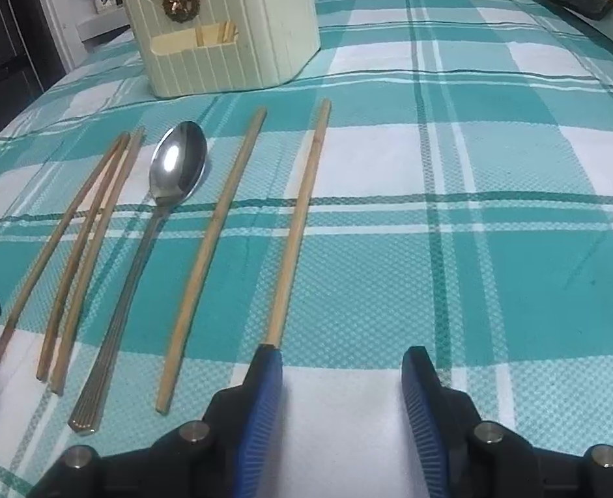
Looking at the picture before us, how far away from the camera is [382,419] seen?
12.4 cm

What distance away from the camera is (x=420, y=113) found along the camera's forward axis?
257 mm

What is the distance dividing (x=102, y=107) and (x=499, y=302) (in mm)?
434

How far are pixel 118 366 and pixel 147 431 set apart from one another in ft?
0.12

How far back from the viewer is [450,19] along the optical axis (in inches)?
16.27

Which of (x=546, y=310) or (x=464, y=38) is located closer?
(x=546, y=310)

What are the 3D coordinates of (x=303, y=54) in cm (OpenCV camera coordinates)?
(-0.6, -18.1, 34.1)

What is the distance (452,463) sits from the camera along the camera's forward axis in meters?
0.06

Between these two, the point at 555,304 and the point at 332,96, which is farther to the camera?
the point at 332,96

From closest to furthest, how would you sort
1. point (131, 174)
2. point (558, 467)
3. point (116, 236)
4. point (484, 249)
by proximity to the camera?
1. point (558, 467)
2. point (484, 249)
3. point (116, 236)
4. point (131, 174)

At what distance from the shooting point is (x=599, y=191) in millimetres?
177

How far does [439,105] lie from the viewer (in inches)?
10.32

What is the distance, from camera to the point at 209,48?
308 mm

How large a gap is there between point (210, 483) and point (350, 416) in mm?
72

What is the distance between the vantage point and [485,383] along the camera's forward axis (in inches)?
4.89

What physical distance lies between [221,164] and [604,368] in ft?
0.78

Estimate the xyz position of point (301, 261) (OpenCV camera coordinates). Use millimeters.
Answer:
(-2, 6, 181)
